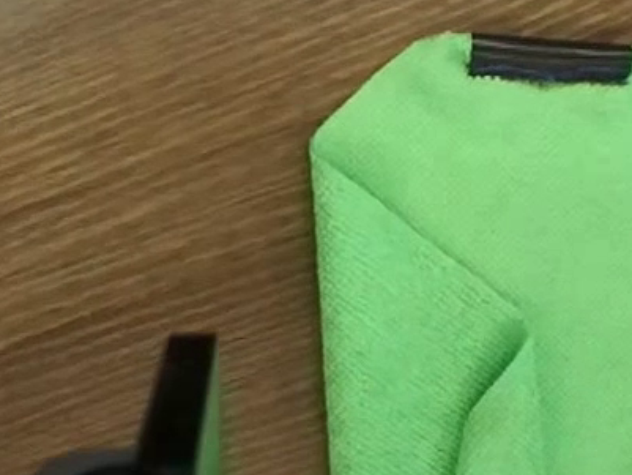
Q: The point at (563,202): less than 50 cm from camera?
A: yes
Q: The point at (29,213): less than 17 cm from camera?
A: no
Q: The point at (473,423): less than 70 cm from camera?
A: yes
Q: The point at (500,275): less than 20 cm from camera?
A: no
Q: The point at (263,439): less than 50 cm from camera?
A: yes
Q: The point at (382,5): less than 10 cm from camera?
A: no
